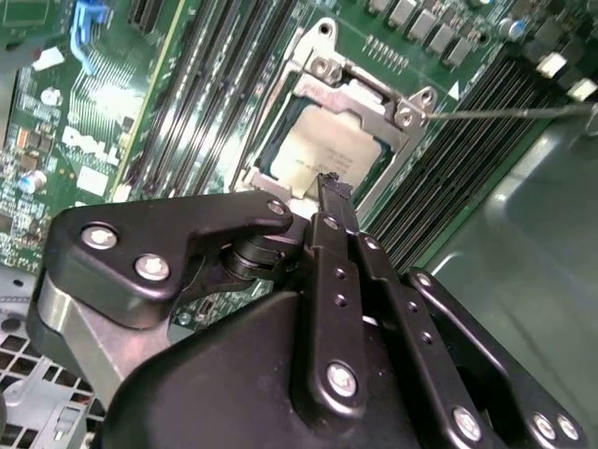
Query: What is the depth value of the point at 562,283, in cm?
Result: 14.9
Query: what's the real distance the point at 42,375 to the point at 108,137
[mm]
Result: 165
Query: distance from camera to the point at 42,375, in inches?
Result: 9.1
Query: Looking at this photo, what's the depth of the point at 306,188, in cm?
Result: 18.5
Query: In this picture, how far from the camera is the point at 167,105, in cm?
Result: 16.5
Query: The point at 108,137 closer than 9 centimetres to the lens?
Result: no
